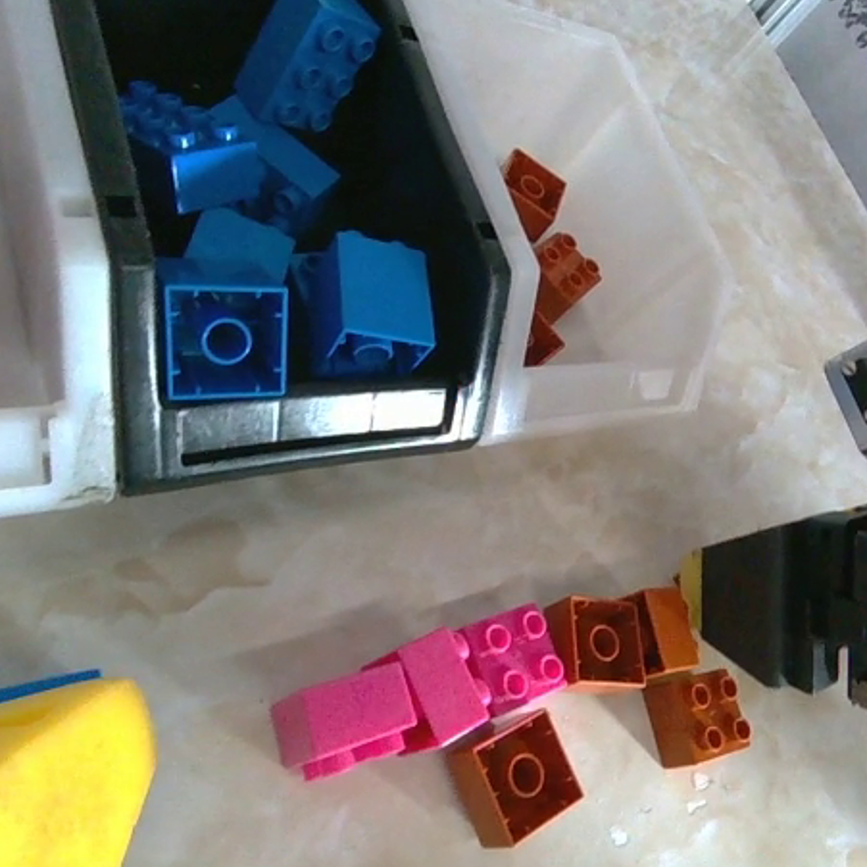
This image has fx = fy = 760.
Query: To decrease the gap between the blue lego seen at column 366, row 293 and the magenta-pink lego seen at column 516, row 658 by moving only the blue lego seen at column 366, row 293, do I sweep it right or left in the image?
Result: right
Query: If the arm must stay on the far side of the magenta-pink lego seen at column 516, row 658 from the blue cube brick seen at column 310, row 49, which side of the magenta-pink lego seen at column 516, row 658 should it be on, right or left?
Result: right
